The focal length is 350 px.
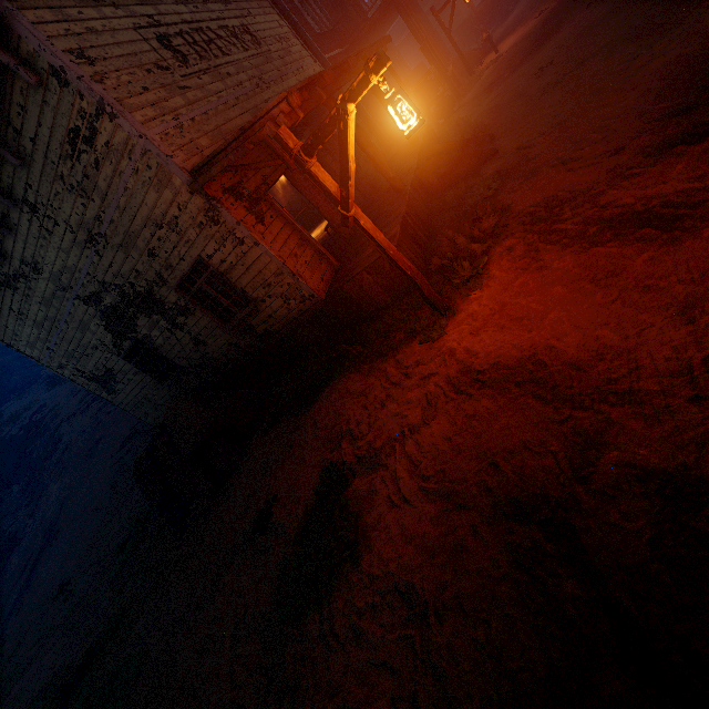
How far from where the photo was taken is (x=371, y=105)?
51.4ft

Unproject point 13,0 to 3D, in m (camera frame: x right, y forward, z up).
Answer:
(-4.93, 5.13, 5.12)

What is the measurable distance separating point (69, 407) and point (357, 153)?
83.8 feet

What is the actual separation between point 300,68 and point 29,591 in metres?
22.2

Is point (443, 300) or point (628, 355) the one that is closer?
point (628, 355)

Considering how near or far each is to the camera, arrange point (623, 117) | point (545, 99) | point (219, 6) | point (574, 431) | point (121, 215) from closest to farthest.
point (574, 431)
point (623, 117)
point (121, 215)
point (545, 99)
point (219, 6)

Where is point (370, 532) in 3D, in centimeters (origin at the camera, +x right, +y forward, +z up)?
(18, 387, -194)

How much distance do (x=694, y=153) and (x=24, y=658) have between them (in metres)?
18.1

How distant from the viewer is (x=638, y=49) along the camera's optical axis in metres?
6.48

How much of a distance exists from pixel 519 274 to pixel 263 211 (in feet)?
16.6

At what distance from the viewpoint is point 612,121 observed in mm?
5625

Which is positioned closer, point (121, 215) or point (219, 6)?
point (121, 215)

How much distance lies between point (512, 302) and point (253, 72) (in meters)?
9.34

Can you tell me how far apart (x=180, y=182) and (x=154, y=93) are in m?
1.75

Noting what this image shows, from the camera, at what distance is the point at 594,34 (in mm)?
8656

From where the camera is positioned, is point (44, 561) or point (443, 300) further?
point (44, 561)

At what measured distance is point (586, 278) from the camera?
3959mm

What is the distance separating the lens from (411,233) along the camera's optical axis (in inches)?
288

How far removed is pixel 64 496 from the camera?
59.1 ft

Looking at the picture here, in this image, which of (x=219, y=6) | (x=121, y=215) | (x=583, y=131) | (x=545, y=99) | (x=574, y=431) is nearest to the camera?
(x=574, y=431)

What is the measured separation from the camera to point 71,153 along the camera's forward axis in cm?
629

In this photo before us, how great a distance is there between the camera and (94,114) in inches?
226

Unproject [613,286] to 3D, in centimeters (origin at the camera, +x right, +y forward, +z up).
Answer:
(266, 364, 70)
